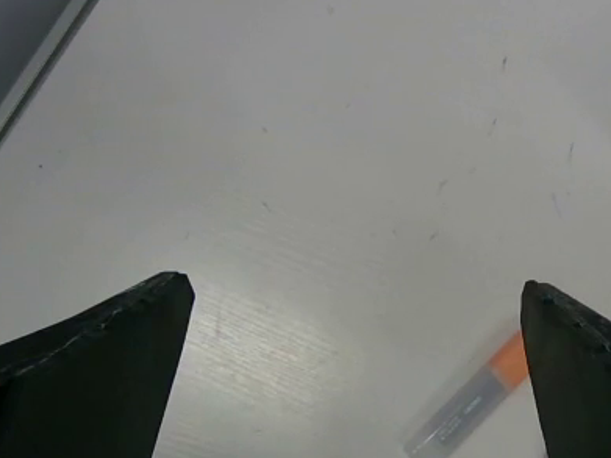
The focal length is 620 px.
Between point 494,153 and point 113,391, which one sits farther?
point 494,153

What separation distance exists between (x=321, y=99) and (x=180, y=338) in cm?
32.6

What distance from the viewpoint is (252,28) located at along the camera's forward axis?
0.466 m

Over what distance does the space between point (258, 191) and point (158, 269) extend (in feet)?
0.273

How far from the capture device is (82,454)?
10.4cm

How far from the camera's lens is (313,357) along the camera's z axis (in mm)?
396

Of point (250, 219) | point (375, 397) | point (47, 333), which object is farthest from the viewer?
point (250, 219)

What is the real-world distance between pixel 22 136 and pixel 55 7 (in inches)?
5.10

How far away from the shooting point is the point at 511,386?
396 millimetres

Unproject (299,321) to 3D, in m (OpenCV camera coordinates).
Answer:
(-0.003, 0.060, 0.403)

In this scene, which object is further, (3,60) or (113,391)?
(3,60)

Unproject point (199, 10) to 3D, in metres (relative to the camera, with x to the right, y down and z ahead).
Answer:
(-0.078, -0.164, 0.468)

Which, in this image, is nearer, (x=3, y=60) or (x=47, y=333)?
(x=47, y=333)

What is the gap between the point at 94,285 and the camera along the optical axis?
1.323 ft

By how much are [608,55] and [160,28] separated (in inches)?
14.04

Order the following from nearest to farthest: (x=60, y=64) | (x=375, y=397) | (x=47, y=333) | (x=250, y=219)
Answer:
1. (x=47, y=333)
2. (x=375, y=397)
3. (x=250, y=219)
4. (x=60, y=64)

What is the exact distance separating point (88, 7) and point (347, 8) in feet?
0.630

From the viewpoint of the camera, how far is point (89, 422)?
0.106m

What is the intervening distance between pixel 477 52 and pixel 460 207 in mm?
133

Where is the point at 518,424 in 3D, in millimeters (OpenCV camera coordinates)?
(139, 128, 389)

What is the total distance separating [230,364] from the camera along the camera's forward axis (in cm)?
39.3

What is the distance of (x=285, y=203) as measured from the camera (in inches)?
16.77

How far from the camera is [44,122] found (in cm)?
43.4
